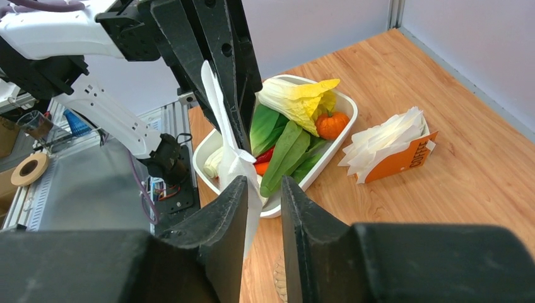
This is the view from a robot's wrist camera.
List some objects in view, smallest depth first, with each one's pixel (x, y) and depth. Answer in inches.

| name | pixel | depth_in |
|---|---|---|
| orange tissue box | [403, 142] | 19.3 |
| green leafy vegetable | [294, 142] | 23.4 |
| orange pumpkin | [329, 125] | 23.9 |
| yellow napa cabbage | [303, 104] | 24.0 |
| clear plastic cup | [34, 123] | 32.7 |
| brown tape roll | [28, 172] | 34.3 |

